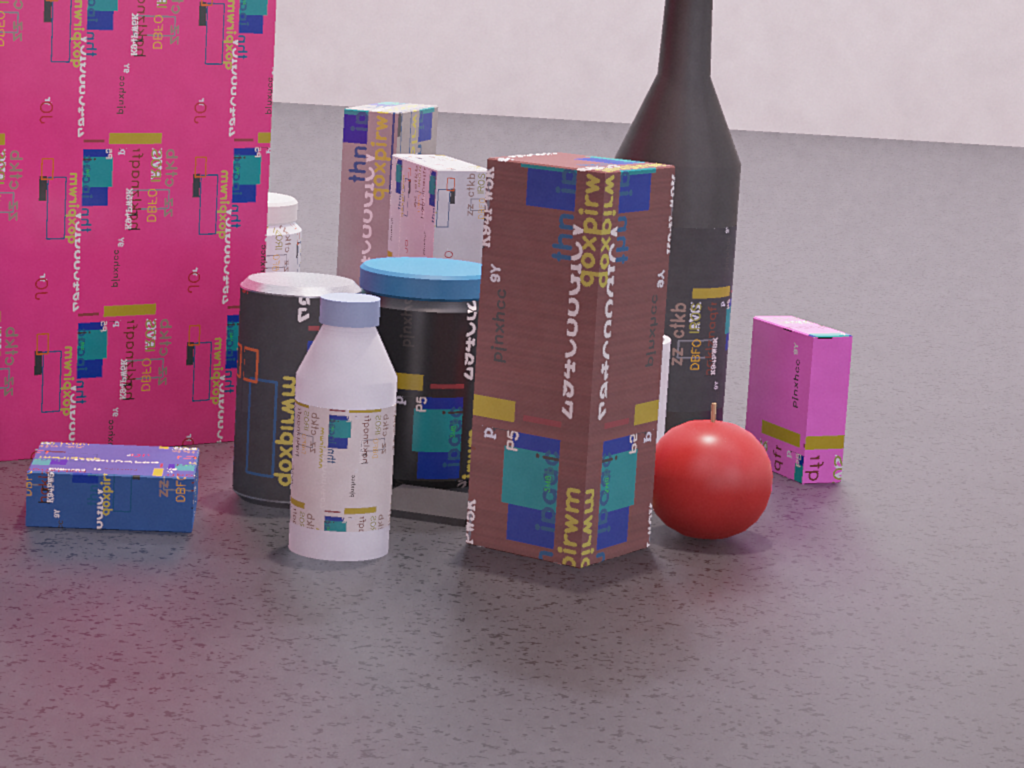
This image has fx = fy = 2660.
Work out how far the bottle at <343, 436> is from the camera's viewpoint.

1.33 metres

Check whether the distance from the camera to the tile at <429, 505> is below 3 metres. Return a boolean.

true

The point at <46, 281> vs the point at <871, 143>: is the first one farther from the camera? Return a boolean.

false

What's the difference between how far the point at <790, 137> is and how far the box at <569, 356> is from the camera?

2.93 metres

